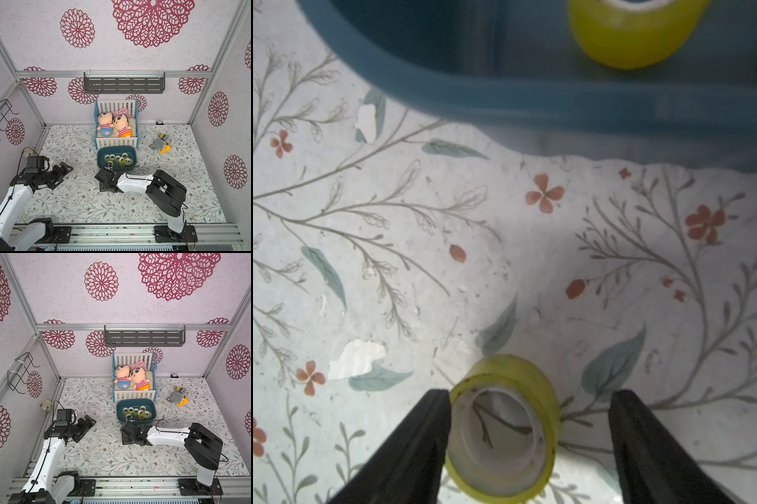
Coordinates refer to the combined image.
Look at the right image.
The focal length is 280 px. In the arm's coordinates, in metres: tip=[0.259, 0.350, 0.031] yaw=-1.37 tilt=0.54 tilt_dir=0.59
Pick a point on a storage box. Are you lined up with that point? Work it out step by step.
Storage box: at (609, 104)
Going straight down, the gripper lands at: (532, 403)
Gap right in the picture: about 0.023 m
Gap up in the picture: about 0.068 m
Picture right, in the arm's axes = (cos(yaw), sin(yaw)) = (cos(-1.37), sin(-1.37)) = (0.199, -0.980)
Picture up, in the arm's axes = (-sin(yaw), cos(yaw)) = (0.980, 0.199)
Move = gap right * picture right + gap up * picture up = 0.023 * (0.199, -0.980) + 0.068 * (0.980, 0.199) = (0.071, -0.009) m
Target = tip + move = (0.259, 0.350) + (0.071, -0.009) = (0.330, 0.341) m
Distance to move = sqrt(0.071^2 + (-0.009)^2) = 0.072 m
Lined up (within 0.02 m)? 0.072 >= 0.02, so no
